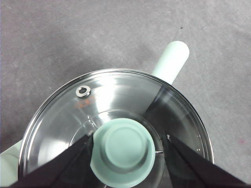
depth reading for the surface at (x=186, y=136): 165 mm
the green knob seen at (x=123, y=150) distance from viewpoint: 119 mm
depth of the surface at (x=16, y=106): 296 mm
the surface at (x=107, y=80) or the surface at (x=28, y=17) farther away: the surface at (x=28, y=17)
depth of the surface at (x=58, y=11): 379 mm
true distance the green knob seen at (x=123, y=150) to the surface at (x=174, y=104): 82 mm
direct distance the surface at (x=30, y=118)–the surface at (x=16, y=106): 34 mm
